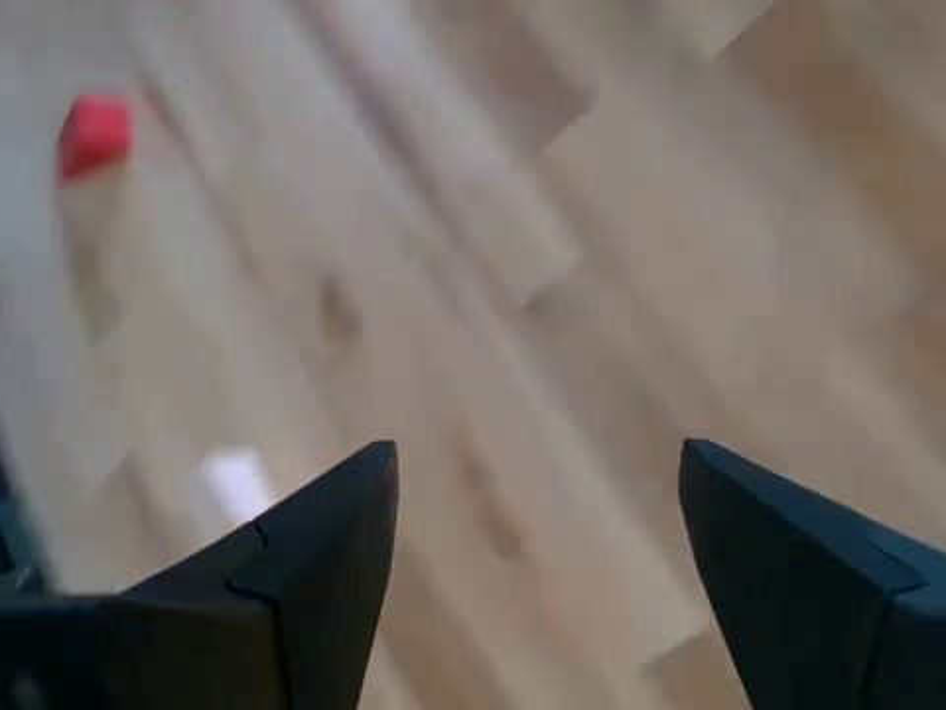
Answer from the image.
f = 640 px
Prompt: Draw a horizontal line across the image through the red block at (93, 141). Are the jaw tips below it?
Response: yes

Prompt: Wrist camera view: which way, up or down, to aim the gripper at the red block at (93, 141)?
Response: up

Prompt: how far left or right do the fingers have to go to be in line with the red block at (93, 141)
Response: 23.6 centimeters to the left

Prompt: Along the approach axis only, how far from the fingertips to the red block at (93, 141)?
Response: roughly 28.6 centimeters

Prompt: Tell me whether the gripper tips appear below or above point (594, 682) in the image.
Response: above

